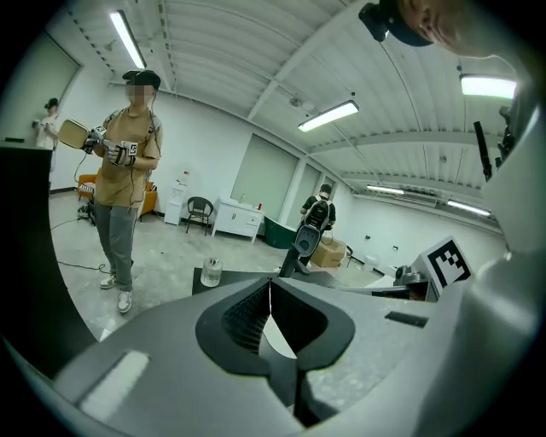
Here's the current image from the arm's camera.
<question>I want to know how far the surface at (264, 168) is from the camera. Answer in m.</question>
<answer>3.18 m</answer>
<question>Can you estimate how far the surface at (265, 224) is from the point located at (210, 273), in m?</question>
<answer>2.88 m</answer>
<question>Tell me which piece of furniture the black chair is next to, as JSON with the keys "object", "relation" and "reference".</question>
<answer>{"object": "black chair", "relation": "next to", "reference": "white cabinet"}</answer>
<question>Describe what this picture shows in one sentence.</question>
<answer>A fisheye view past a grey gripper with black jaws shows a bright white-walled room with several people, including one in a tan top and dark cap, along with a white cabinet, a black chair and a cardboard box.</answer>
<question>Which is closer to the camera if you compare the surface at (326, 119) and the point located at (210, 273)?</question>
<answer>the point located at (210, 273)</answer>
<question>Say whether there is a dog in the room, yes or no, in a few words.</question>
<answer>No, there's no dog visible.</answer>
